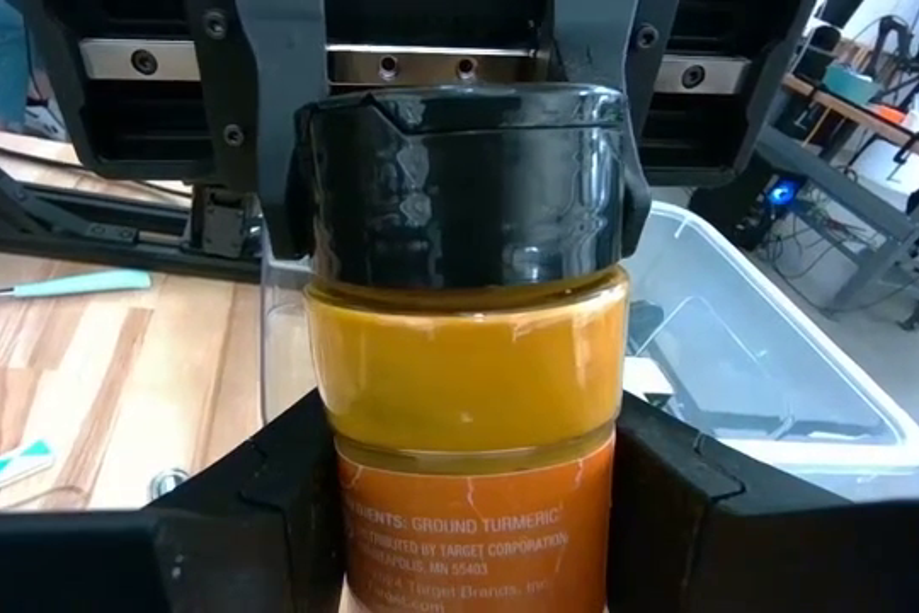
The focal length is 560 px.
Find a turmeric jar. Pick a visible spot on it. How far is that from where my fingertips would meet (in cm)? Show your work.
Where the fingertips would meet: pixel (469, 396), depth ≈ 10.9 cm
Turmeric jar: pixel (465, 292), depth ≈ 6.3 cm
Forward = object depth − fingertip depth = 6.3 − 10.9 = -4.6 cm
Right of the fingertips ≈ -0.5 cm
Down from the fingertips ≈ -2.0 cm
Total distance = √(forward² + right² + down²) = √((-4.6)² + (-0.5)² + (-2.0)²) = 5.0 cm
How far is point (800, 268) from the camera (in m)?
2.98
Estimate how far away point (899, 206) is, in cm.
268.1
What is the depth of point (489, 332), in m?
0.06
